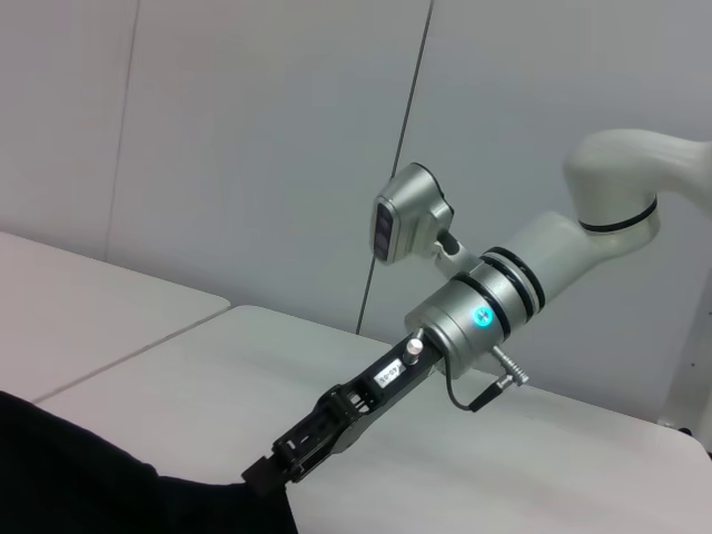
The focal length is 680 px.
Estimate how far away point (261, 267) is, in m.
0.922
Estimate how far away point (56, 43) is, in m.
0.918
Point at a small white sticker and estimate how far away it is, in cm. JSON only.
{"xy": [389, 373], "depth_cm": 44.0}
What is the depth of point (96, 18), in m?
0.900
